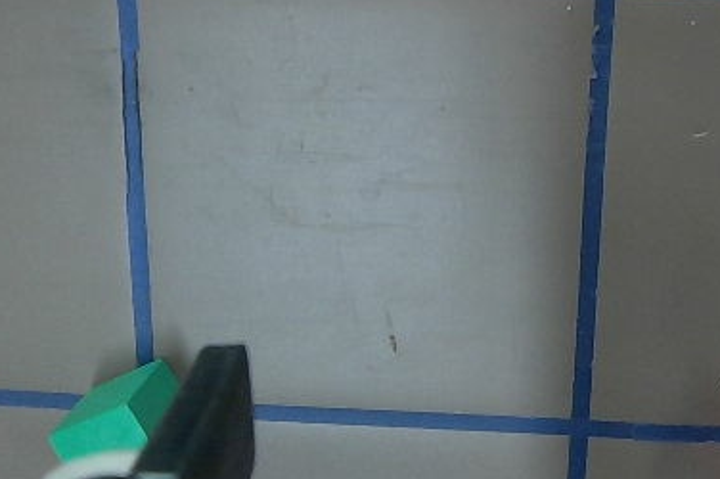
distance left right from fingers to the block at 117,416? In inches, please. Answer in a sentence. The lateral offset of the block at 117,416 from the gripper fingertips is 7.3 in to the left.
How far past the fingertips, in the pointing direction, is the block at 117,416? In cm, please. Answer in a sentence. The along-axis distance from the fingertips to the block at 117,416 works out to 26.1 cm.
